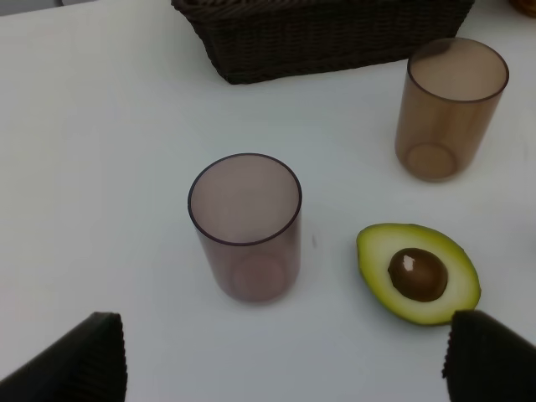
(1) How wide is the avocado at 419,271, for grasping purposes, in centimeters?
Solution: Maybe 7.6 cm.
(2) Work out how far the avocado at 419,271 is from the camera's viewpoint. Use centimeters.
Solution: The camera is 34.1 cm from the avocado at 419,271.
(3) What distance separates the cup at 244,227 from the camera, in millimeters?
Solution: That's 397 mm.
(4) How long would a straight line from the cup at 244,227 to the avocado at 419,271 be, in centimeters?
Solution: 13.4 cm
